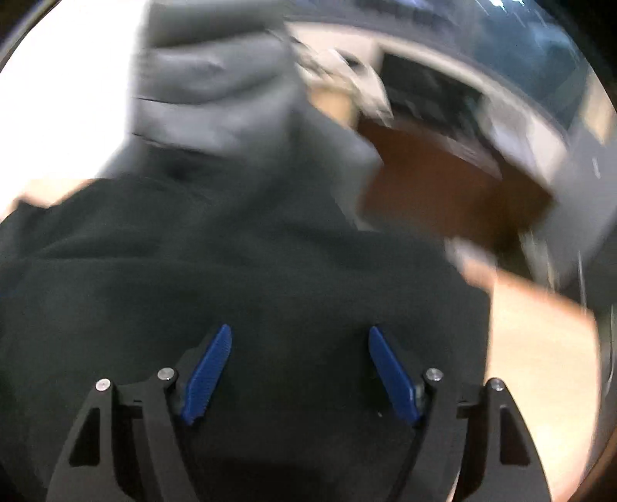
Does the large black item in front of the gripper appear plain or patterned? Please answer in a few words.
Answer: Plain, with no evident pattern.
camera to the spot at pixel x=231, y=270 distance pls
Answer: Approx. 16.2 centimeters.
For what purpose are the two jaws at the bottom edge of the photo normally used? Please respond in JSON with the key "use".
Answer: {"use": "gripping and holding objects"}
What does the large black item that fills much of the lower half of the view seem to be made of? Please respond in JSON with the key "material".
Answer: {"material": "fabric"}
